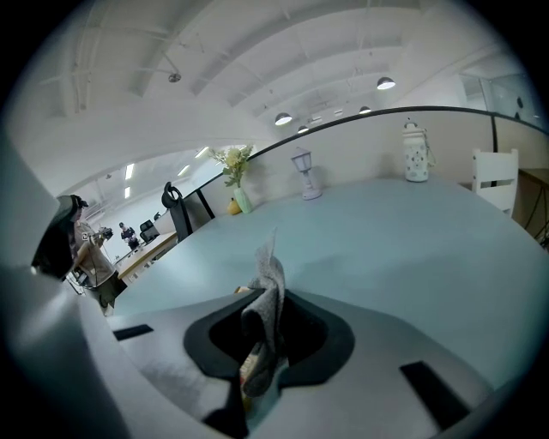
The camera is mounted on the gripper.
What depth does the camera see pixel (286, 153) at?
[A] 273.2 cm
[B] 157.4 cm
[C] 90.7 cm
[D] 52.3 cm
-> [D] 52.3 cm
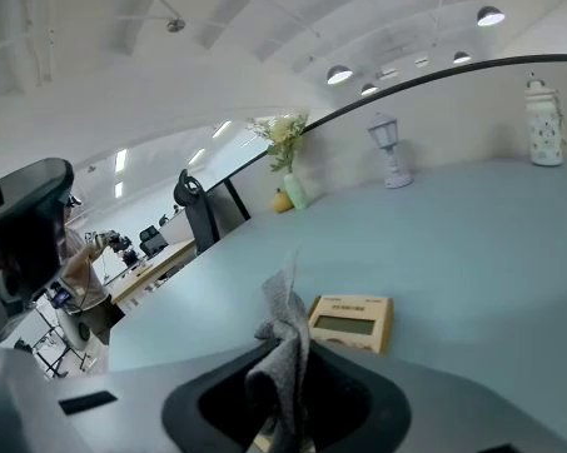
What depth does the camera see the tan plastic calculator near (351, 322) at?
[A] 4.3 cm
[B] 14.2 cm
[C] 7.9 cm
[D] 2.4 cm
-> [B] 14.2 cm
